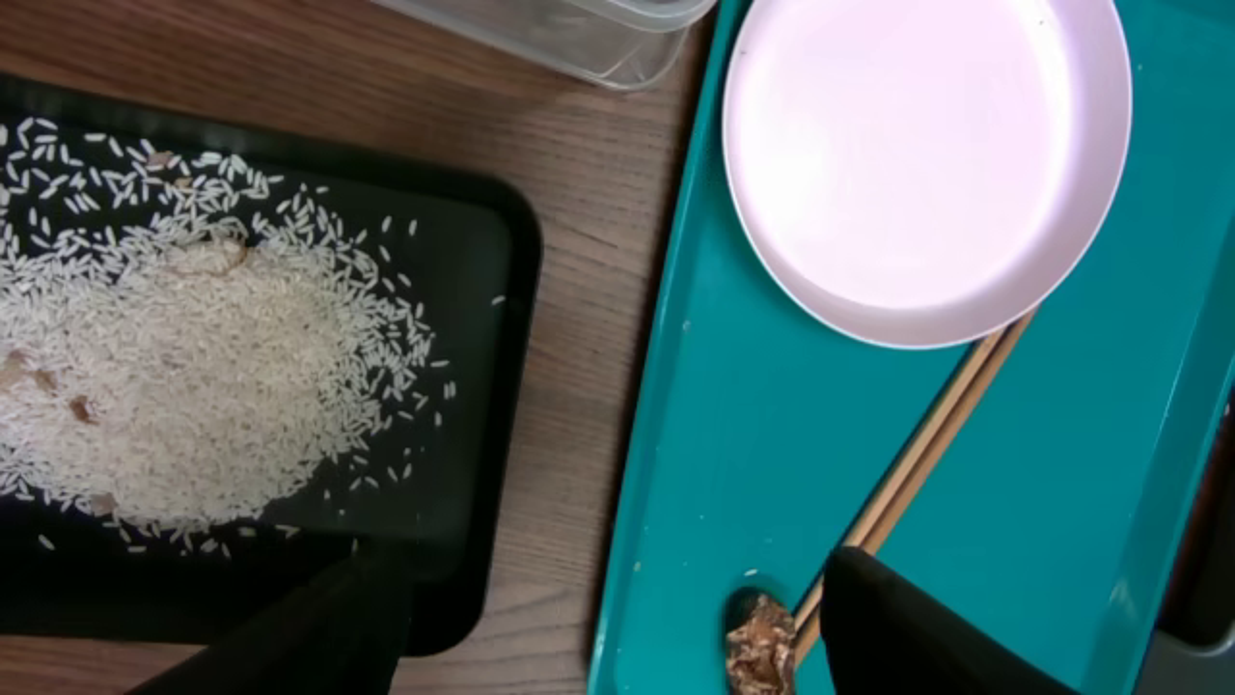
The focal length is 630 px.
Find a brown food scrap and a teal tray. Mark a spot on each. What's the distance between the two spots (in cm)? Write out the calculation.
Brown food scrap: pixel (761, 639), depth ≈ 29.4 cm
Teal tray: pixel (782, 408), depth ≈ 29.2 cm
Offset across the image ≈ 11.0 cm
Depth offset = 29.4 - 29.2 = 0.2 cm
Total distance = √(offset across the image² + depth offset²) = √(11.0² + 0.2²) = 11.0 cm
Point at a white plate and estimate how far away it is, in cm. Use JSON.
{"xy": [929, 114], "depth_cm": 27.7}
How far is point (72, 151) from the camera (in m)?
0.23
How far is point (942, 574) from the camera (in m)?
0.32
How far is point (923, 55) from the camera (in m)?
0.27
